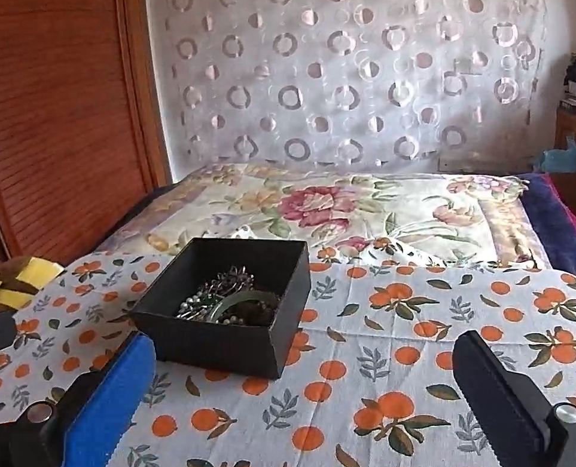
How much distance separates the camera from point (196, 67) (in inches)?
83.27

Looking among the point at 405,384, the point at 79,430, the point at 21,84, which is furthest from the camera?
the point at 21,84

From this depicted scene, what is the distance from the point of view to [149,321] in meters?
0.284

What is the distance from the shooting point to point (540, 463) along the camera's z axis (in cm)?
5.0

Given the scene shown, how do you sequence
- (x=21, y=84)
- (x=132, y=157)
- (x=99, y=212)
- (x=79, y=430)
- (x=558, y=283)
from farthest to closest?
(x=132, y=157) → (x=99, y=212) → (x=21, y=84) → (x=558, y=283) → (x=79, y=430)

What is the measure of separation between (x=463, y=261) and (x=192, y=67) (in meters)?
2.003

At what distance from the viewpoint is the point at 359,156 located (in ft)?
7.038

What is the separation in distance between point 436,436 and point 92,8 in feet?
4.714

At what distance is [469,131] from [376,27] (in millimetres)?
793

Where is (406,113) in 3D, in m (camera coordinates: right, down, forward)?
(0.672, -0.687, 1.954)

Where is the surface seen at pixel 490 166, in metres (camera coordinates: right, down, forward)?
(1.188, -0.398, 1.909)

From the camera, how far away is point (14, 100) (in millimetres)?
761

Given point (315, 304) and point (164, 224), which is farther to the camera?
point (164, 224)

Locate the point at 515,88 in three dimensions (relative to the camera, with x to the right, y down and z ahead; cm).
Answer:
(127.5, -82.2, 167.1)

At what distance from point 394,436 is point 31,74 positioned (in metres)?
1.171

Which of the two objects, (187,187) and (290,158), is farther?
(290,158)

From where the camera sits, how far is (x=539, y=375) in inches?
9.02

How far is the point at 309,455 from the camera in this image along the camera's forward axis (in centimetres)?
21.4

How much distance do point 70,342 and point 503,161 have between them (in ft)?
7.264

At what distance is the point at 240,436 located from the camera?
0.233 m

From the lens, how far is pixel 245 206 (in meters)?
1.281

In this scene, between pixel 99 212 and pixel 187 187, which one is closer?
pixel 99 212

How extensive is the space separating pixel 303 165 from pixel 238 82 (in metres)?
0.654
